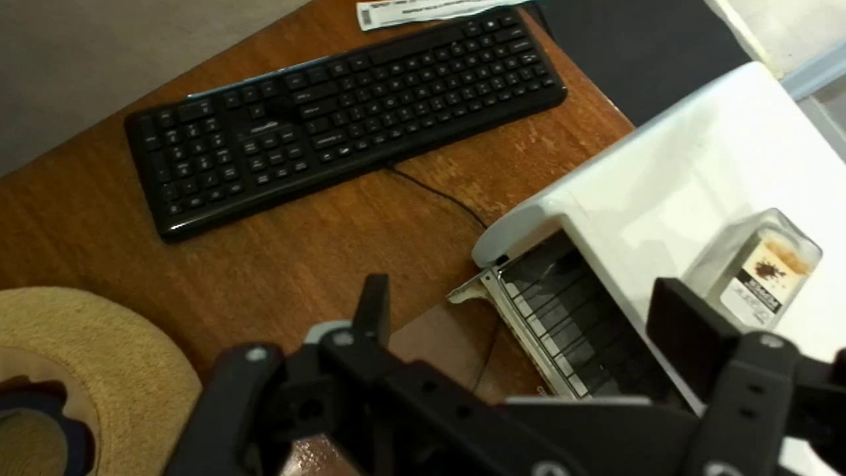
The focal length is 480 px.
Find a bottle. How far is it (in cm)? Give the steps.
Location: (747, 275)
Edges: (717, 235), (793, 298)
Size in pixels = sqrt((793 - 717)^2 + (298 - 235)^2) = 99 px
Physical size: about 5.8 cm
Depth = focal length * physical size / size in pixels = 480 * 5.8 / 99 = 28.1 cm
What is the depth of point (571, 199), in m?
0.319
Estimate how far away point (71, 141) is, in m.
0.474
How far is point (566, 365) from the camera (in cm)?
45.3
